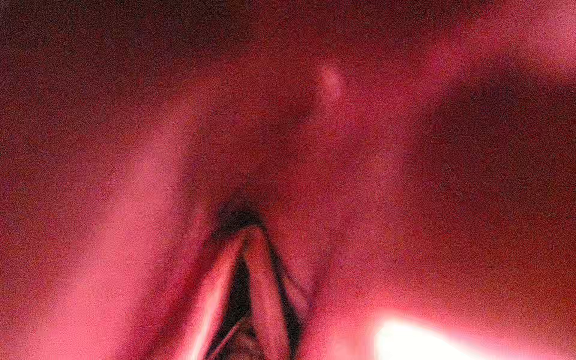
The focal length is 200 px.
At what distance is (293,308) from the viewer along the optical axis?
7.6cm

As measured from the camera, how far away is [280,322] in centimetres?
7.0

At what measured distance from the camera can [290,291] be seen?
79mm
